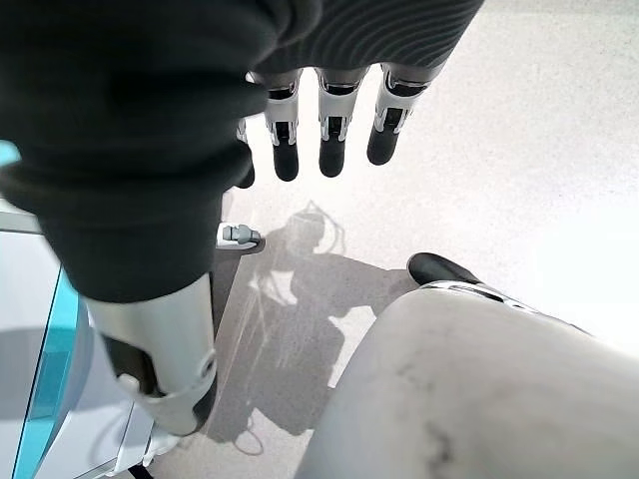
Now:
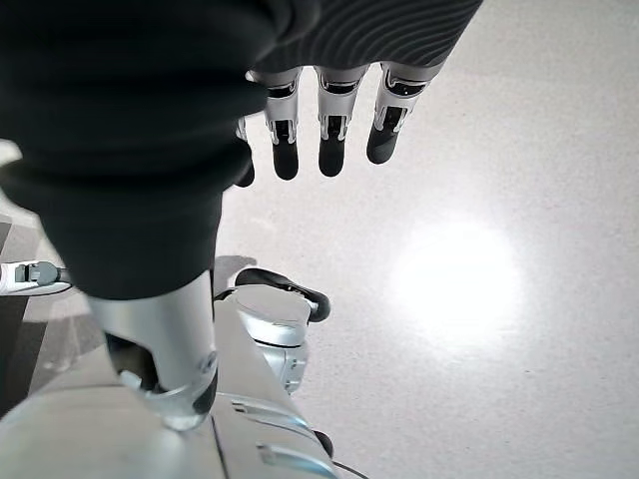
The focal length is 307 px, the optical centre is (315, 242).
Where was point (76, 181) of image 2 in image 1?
on the gripper
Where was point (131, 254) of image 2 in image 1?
on the gripper
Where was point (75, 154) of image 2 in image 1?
on the gripper
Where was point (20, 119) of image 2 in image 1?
on the gripper
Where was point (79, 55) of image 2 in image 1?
on the gripper
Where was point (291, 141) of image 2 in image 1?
on the gripper
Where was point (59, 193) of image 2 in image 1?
on the gripper
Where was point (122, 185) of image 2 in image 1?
on the gripper
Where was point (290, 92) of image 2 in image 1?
on the gripper
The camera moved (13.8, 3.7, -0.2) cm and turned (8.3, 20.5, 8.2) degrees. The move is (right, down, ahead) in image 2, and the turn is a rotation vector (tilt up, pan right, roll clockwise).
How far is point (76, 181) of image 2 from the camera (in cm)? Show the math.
In image 1: it moves with the camera, so can't triangulate
Depth by eye ≈ 4.8 cm
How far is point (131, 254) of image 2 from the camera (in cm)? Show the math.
In image 1: it moves with the camera, so can't triangulate
Depth by eye ≈ 5.5 cm
